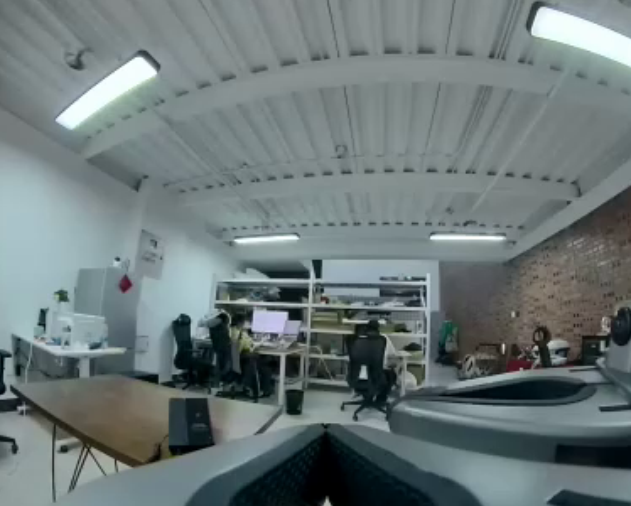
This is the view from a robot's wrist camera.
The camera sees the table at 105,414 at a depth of 0.57m.
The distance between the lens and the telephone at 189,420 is 0.54m.
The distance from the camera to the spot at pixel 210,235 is 4.30m.
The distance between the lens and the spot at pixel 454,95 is 1.65m.
